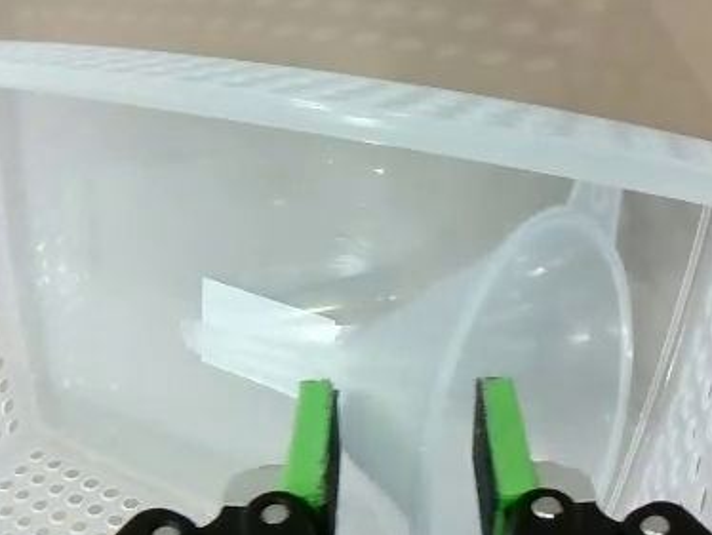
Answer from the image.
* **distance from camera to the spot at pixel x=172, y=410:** 0.274 m
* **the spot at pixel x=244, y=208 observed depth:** 0.222 m
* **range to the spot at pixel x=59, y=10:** 0.222 m
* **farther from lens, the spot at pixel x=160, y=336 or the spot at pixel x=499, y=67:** the spot at pixel x=160, y=336
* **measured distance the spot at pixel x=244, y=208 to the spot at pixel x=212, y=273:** 0.030 m
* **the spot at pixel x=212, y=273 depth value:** 0.238 m
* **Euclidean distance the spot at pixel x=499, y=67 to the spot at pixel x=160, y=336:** 0.164 m
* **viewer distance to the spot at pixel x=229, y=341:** 0.246 m
